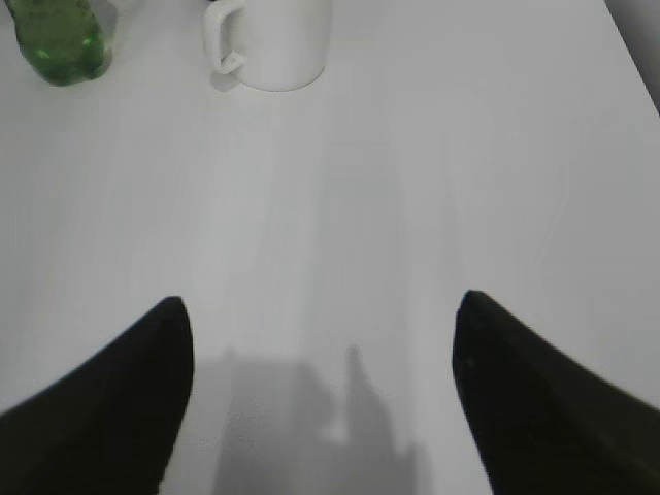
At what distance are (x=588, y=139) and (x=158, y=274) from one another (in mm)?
331

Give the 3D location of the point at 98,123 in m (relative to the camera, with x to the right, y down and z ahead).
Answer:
(-0.169, -0.076, 0.368)

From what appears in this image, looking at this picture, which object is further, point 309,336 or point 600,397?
point 309,336

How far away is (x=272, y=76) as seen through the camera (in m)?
0.39

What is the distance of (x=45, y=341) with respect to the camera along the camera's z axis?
0.27m

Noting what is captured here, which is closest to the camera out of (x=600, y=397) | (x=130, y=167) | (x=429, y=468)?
(x=600, y=397)

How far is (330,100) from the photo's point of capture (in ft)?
1.31

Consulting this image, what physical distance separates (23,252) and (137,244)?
0.06m

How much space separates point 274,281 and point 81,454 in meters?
0.23

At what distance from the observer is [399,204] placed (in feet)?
1.13

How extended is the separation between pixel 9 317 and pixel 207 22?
225 millimetres

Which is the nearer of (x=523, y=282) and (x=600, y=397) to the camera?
(x=600, y=397)

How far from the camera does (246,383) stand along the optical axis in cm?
26.6

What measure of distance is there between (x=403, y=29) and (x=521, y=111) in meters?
0.13

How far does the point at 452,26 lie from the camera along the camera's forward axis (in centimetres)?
47.1

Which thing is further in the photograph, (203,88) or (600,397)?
(203,88)

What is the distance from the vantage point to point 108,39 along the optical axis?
426mm

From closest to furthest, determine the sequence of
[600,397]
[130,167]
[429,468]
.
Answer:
[600,397], [429,468], [130,167]

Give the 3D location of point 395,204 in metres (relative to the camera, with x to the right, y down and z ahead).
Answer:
(0.043, -0.016, 0.343)

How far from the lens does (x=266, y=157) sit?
0.36 meters

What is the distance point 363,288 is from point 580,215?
165mm

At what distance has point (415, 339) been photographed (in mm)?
288

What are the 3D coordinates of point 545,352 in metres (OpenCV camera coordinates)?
(0.038, 0.022, 0.092)
